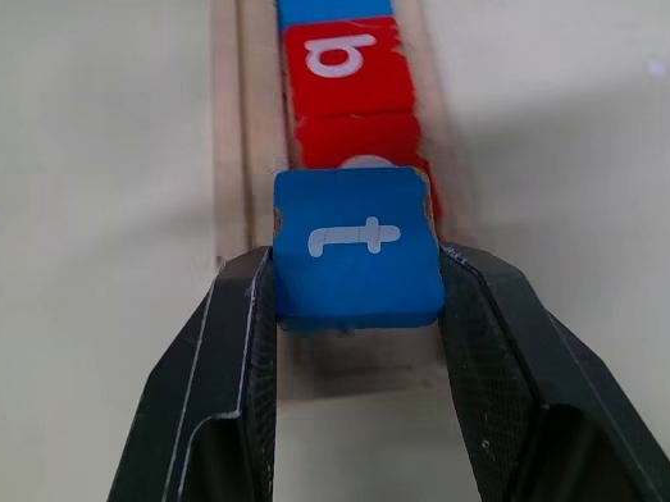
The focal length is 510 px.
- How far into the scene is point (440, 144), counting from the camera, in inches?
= 5.1
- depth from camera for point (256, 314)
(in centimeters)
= 7.2
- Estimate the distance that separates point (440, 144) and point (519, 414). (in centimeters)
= 8.2
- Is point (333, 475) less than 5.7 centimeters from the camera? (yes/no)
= no
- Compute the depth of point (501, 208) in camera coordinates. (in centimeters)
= 12.4
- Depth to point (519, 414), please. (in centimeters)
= 6.3
